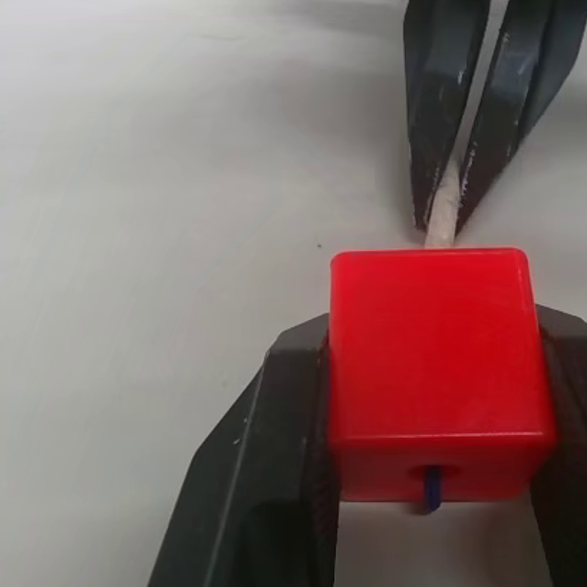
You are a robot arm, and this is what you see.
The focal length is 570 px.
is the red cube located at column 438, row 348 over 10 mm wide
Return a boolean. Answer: True
